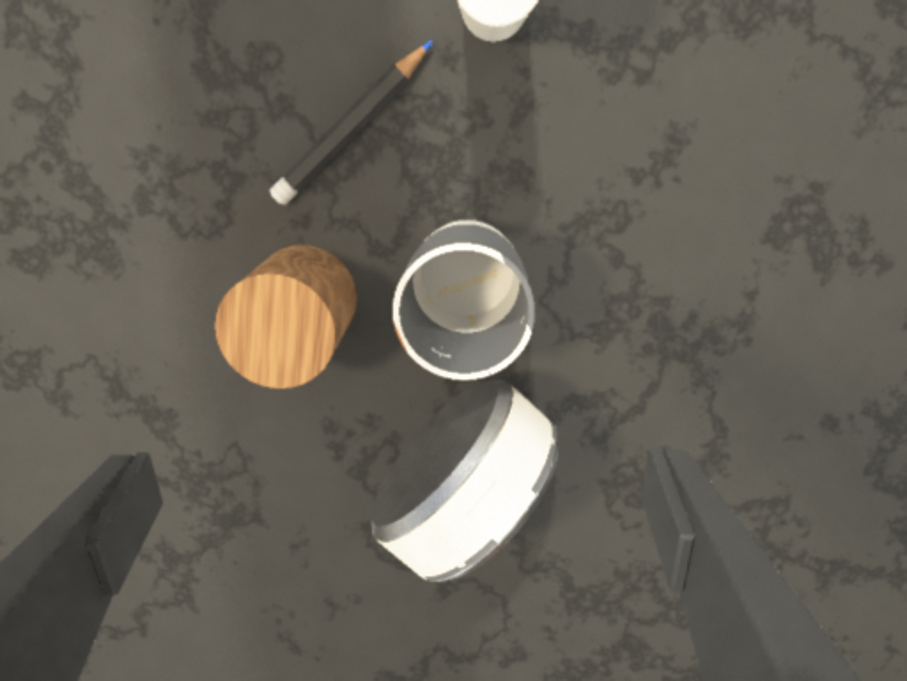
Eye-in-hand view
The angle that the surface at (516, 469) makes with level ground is 44 degrees.
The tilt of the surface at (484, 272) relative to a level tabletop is 0 degrees.
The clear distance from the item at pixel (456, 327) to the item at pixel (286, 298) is 2.6 centimetres.
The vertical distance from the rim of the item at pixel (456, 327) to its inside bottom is 6.3 centimetres.
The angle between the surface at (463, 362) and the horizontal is 90 degrees.
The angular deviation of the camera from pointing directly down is 19 degrees.
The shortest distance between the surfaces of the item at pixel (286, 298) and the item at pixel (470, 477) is 5.8 centimetres.
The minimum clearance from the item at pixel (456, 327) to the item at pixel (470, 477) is 1.6 centimetres.
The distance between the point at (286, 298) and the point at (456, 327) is 7.7 centimetres.
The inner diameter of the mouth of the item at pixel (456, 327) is 4.7 centimetres.
